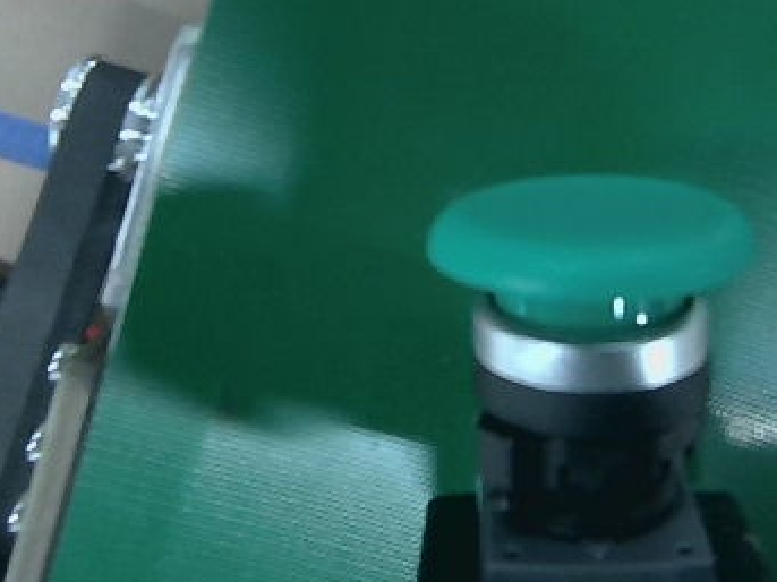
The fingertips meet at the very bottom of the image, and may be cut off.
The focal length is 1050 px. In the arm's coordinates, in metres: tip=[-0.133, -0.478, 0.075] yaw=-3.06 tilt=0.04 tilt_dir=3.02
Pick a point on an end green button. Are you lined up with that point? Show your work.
End green button: pixel (578, 257)
Going straight down, the gripper lands at: (579, 559)
Offset right in the image ≈ -0.003 m
Offset up in the image ≈ 0.052 m
Image right, in the arm's axes = (cos(yaw), sin(yaw)) = (cos(-3.06), sin(-3.06)) = (-0.997, -0.082)
Image up, in the arm's axes = (-sin(yaw), cos(yaw)) = (0.082, -0.997)
Move = offset right × image right + offset up × image up = -0.003 × (-0.997, -0.082) + 0.052 × (0.082, -0.997) = (0.007, -0.052) m
Goal = tip + move = (-0.133, -0.478) + (0.007, -0.052) = (-0.126, -0.530) m
Length of the move = √(0.007² + (-0.052)²) = 0.052 m
Lined up (within 0.02 m)? 0.052 ≥ 0.02, so no
